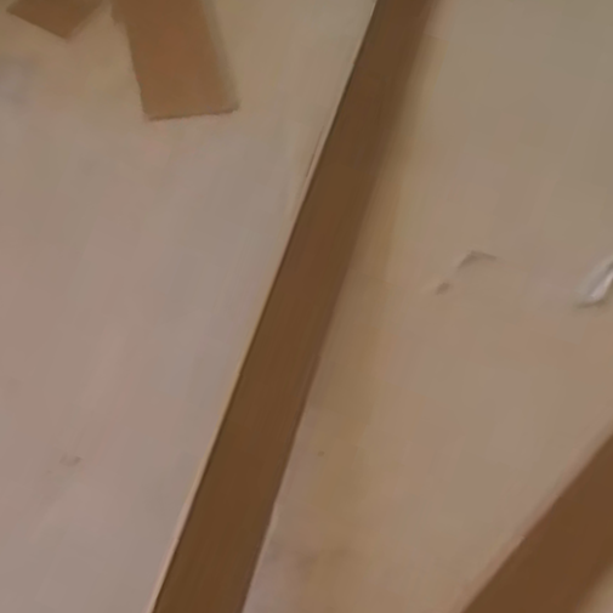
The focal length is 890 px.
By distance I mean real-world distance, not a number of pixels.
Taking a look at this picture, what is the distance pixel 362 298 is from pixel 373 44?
335 mm

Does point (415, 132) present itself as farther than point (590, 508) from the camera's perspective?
Yes

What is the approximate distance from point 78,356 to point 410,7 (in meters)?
0.590

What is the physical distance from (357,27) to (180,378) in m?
0.482

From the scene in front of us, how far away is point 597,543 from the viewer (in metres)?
0.744

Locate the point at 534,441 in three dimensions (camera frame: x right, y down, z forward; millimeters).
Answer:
(188, 112, 764)

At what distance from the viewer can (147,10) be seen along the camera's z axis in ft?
3.341

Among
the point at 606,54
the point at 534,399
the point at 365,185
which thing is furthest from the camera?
the point at 606,54

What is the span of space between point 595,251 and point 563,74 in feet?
0.842

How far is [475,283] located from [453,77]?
0.902ft

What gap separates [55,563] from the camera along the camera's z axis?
67.9 centimetres

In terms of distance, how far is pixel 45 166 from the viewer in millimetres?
870

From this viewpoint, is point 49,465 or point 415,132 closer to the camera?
point 49,465

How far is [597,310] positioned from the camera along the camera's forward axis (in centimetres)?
88.3

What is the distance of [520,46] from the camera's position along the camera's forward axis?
107.7cm

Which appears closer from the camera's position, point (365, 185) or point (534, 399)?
point (534, 399)

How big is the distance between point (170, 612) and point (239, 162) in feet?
1.559

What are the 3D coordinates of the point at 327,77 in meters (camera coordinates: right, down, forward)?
(0.020, -0.253, 0.981)

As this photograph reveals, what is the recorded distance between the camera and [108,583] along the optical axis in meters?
0.673

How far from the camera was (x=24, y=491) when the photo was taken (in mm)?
701

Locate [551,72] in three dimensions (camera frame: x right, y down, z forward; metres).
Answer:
(0.284, -0.275, 1.071)

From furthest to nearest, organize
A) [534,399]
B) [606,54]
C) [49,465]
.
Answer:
1. [606,54]
2. [534,399]
3. [49,465]

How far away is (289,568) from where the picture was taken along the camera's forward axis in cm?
69.7
